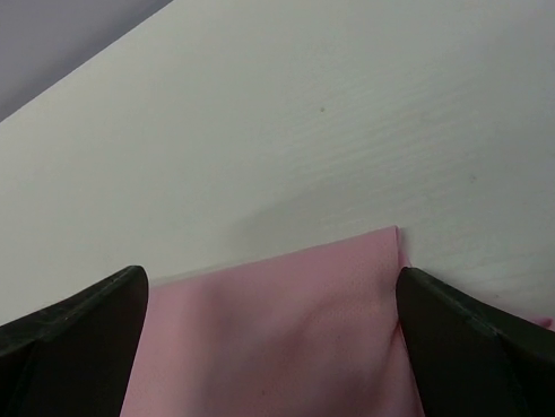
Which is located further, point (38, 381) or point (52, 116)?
point (52, 116)

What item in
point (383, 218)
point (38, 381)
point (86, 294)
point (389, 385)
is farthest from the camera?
point (383, 218)

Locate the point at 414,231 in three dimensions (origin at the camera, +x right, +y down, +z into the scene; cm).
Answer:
(4.7, 0.8, 15.2)

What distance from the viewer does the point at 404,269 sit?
142mm

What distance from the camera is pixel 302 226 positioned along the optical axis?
6.88 inches

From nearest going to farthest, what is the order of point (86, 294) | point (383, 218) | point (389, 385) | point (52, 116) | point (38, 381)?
point (38, 381) → point (86, 294) → point (389, 385) → point (383, 218) → point (52, 116)

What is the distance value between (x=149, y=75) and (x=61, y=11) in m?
0.077

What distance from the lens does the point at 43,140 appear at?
0.292 m

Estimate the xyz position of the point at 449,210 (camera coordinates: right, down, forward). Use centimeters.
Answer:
(5.7, 0.1, 14.7)

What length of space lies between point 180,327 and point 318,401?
2.70 inches

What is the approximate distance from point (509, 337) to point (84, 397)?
0.302 ft

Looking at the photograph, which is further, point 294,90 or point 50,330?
point 294,90

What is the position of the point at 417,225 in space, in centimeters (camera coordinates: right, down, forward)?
(4.8, 0.6, 15.2)

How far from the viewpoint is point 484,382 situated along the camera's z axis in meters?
0.085

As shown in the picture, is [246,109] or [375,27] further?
[246,109]

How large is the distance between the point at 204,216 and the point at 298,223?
49 millimetres

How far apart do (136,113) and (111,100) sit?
0.029 metres

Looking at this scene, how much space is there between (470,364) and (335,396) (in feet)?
0.207

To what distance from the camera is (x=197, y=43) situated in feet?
0.771

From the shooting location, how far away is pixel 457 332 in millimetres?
98

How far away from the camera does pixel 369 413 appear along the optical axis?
0.445 ft

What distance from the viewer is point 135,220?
0.225m

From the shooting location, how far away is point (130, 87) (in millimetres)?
256
